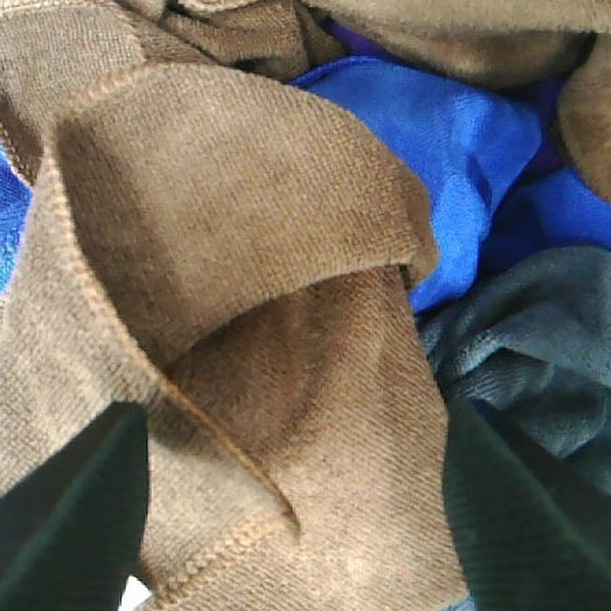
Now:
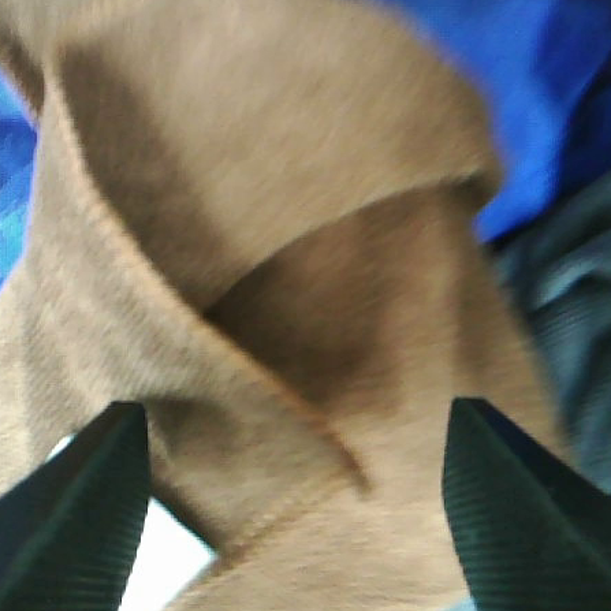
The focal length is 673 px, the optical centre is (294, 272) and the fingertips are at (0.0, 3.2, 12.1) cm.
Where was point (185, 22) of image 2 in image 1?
[170, 109]
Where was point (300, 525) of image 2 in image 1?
[235, 565]
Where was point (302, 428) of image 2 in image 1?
[246, 477]
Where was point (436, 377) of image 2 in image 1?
[366, 436]
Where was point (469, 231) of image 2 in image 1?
[404, 307]
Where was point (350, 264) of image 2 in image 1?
[296, 332]
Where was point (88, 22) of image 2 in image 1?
[83, 100]
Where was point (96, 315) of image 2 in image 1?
[71, 365]
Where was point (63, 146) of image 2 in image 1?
[54, 214]
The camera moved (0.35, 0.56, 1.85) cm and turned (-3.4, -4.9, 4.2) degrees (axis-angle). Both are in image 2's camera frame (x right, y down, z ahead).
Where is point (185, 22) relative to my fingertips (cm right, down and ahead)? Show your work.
Match in image 1: (170, 109)
Lens distortion: small
Corrected for the turn = (170, 109) rotated by (3.4, 4.9, -4.2) degrees = (214, 76)
Parallax in y = 76 - 22 = 54 px
Pixels from centre = 76 - 272 = -196 px
Depth = (focal length · move down - pixels from centre · move ahead) / parallax = (673 · 0.56 - (-196) · 1.85) / 54 = (376.88 - (-362.6)) / 54 = 739.48 / 54 = 13.7 cm
Right of the camera = (x - centre x) · depth / focal length = (185 - 294) · 13.7 / 673 = -2.2 cm
Down from the camera = (y - centre y) · depth / focal length = (22 - 272) · 13.7 / 673 = -5.1 cm
Offset = (right, down, depth) - fingertips = (-2.2, -5.1, 13.7) - (0.0, 3.2, 12.1) = (-2.2, -8.3, 1.6) cm
Between the fingers? no
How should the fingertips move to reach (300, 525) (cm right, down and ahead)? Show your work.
Match in image 1: (235, 565)
Lens distortion: small, but the parallax is too slight for a reliable depth
Depth by eye ≈ 14.3 cm
Right of the camera = (x - centre x) · depth / focal length = (300 - 294) · 14.3 / 673 = 0.1 cm
Down from the camera = (y - centre y) · depth / focal length = (525 - 272) · 14.3 / 673 = 5.4 cm
Offset = (right, down, depth) - fingertips = (0.1, 5.4, 14.3) - (0.0, 3.2, 12.1) = (0.1, 2.2, 2.2) cm
Between the fingers? no
